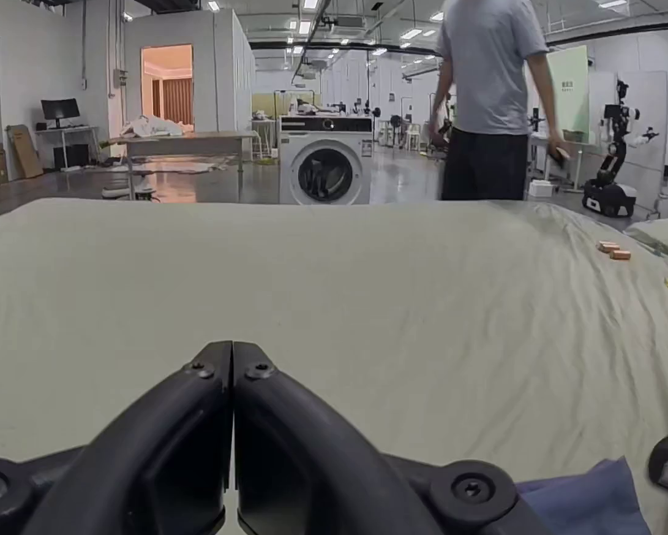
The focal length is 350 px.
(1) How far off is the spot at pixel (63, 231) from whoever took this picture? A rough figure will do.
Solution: 68 cm
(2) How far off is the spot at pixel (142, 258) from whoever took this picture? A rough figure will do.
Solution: 62 cm
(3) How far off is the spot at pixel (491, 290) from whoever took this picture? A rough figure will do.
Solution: 62 cm
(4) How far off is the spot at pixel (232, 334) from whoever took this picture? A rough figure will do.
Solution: 45 cm
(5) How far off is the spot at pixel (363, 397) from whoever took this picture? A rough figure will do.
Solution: 38 cm
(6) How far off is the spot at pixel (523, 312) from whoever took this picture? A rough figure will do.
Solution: 55 cm
